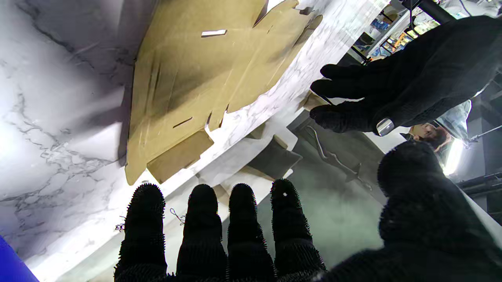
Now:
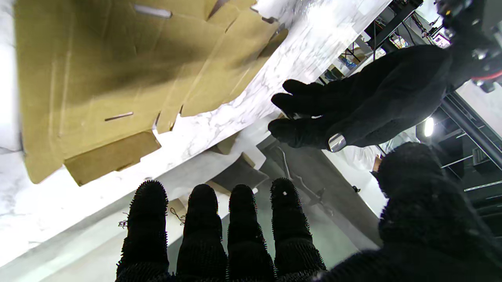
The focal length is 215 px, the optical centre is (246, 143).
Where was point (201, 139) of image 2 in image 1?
[240, 129]
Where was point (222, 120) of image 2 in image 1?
[258, 109]
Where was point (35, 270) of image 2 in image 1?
[113, 252]
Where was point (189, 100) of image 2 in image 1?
[234, 98]
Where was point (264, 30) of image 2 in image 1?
[301, 22]
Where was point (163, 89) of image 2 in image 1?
[215, 93]
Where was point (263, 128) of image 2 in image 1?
[292, 108]
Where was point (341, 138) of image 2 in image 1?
[389, 122]
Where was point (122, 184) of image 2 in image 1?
[179, 176]
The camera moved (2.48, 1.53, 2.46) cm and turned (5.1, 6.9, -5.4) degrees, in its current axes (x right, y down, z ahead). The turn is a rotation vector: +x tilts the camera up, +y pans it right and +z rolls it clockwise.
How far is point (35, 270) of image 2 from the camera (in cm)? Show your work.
In image 1: (113, 252)
Lens distortion: too large to triangulate
Depth ≈ 46.2 cm
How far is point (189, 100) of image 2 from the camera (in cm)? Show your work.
In image 1: (234, 98)
Lens distortion: small
With the camera's turn undone = (234, 98) rotated by (-5.1, -6.9, 5.4) degrees = (212, 115)
Disparity in x = 212 − 189 = 23 px
Pixels from centre = 212 − 246 = -34 px
Depth = (focal length × move right − pixels from centre × move ahead) ÷ disparity = (215 × 2.48 − (-34) × 2.46) ÷ 23 = (533.2 − (-83.64)) ÷ 23 = 616.84 ÷ 23 = 26.8 cm
